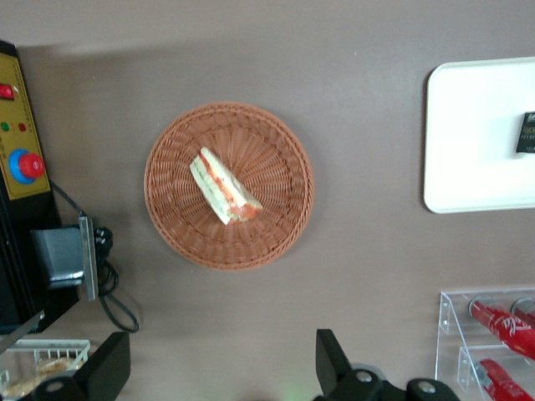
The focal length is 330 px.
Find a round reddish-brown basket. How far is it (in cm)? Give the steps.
Position in the image: (176, 217)
Edges: (144, 186), (313, 186)
Apparent size = 313 − 144 = 169 px
Real size ≈ 29.3 cm
Depth = focal length × real size / apparent size = 330 × 29.3 / 169 = 57.2 cm
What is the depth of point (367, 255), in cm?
63.8
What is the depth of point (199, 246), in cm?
60.4
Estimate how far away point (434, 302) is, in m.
0.657
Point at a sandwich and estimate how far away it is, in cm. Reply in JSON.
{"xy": [224, 188], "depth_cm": 51.5}
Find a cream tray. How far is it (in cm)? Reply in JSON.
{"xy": [468, 142], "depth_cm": 58.8}
